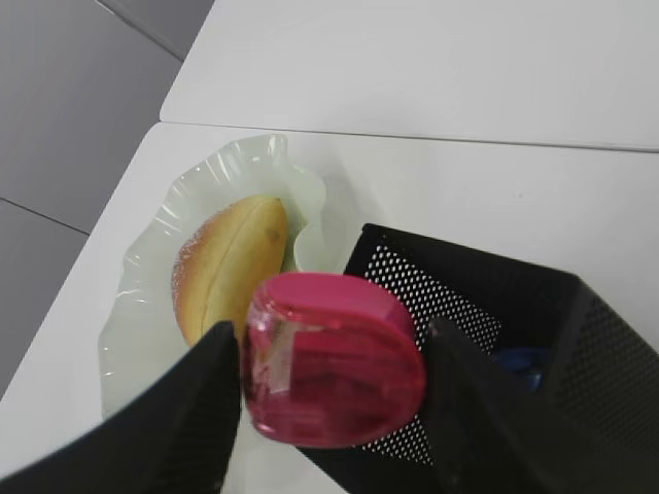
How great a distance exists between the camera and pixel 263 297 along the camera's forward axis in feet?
0.353

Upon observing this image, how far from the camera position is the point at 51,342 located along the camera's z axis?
61.6cm

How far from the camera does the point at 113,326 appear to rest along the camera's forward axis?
39.6cm

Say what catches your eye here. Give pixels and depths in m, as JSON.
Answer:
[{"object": "pink pencil sharpener", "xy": [336, 359], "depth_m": 0.106}, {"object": "bread", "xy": [229, 261], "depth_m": 0.326}]

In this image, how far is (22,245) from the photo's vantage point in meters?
1.053

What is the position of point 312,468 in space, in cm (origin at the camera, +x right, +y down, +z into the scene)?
(-1.1, 13.2, 27.8)

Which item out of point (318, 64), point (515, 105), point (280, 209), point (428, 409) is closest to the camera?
point (428, 409)

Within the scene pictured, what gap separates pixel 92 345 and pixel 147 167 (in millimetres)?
229

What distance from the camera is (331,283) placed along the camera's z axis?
11.5 cm

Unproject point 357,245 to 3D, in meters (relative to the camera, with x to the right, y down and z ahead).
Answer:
(0.009, 0.006, 0.172)

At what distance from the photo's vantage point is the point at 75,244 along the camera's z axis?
3.667 feet

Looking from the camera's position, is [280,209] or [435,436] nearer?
[435,436]

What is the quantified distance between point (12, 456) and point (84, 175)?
65.3 cm

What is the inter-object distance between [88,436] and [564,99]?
10.64 inches

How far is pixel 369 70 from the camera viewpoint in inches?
15.82

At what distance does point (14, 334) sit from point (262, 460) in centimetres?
101.4

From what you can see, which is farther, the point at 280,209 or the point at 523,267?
the point at 280,209

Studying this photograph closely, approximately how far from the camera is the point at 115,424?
7.7cm
